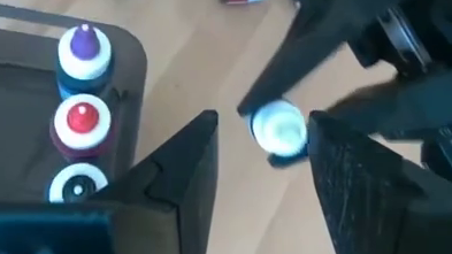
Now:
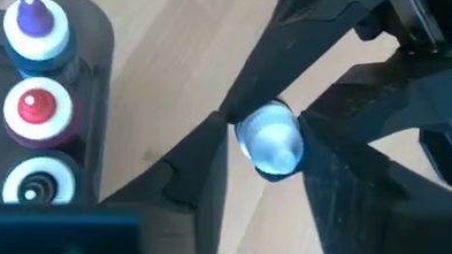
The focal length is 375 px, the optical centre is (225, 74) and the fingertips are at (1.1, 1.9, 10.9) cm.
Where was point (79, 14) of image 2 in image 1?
[117, 42]
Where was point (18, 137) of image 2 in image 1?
[63, 145]
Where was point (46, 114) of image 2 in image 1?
[90, 125]
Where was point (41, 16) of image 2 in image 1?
[92, 41]
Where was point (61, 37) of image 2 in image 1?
[104, 60]
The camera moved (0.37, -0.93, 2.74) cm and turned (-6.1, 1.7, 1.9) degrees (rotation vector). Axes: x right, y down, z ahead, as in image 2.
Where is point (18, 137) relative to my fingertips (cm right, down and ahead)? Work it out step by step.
Match in image 1: (63, 145)
Lens distortion: small
Corrected for the turn = (63, 145) rotated by (6.1, -1.7, -1.9) degrees = (54, 110)
Parallax in x = 54 − 18 = 36 px
Pixels from centre = 54 − 225 = -171 px
Depth = (focal length × move right − pixels from centre × move ahead) ÷ parallax = (375 × 0.37 − (-171) × 2.74) ÷ 36 = (138.75 − (-468.54)) ÷ 36 = 607.29 ÷ 36 = 16.9 cm
Right of the camera = (x − centre x) × depth ÷ focal length = (18 − 225) × 16.9 ÷ 375 = -9.3 cm
Down from the camera = (y − centre y) × depth ÷ focal length = (137 − 74) × 16.9 ÷ 375 = 2.8 cm
Offset = (right, down, depth) − fingertips = (-9.3, 2.8, 16.9) − (1.1, 1.9, 10.9) = (-10.4, 0.9, 6.0) cm
Is that point where the fingertips would close? no
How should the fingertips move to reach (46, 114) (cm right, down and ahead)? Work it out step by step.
Match in image 1: (90, 125)
Lens distortion: small
Corrected for the turn = (90, 125) rotated by (6.1, -1.7, -1.9) degrees = (80, 90)
Parallax in x = 80 − 46 = 34 px
Pixels from centre = 80 − 225 = -145 px
Depth = (focal length × move right − pixels from centre × move ahead) ÷ parallax = (375 × 0.37 − (-145) × 2.74) ÷ 34 = (138.75 − (-397.3)) ÷ 34 = 536.05 ÷ 34 = 15.8 cm
Right of the camera = (x − centre x) × depth ÷ focal length = (46 − 225) × 15.8 ÷ 375 = -7.5 cm
Down from the camera = (y − centre y) × depth ÷ focal length = (114 − 74) × 15.8 ÷ 375 = 1.7 cm
Offset = (right, down, depth) − fingertips = (-7.5, 1.7, 15.8) − (1.1, 1.9, 10.9) = (-8.6, -0.2, 4.9) cm
Is that point where the fingertips would close? no
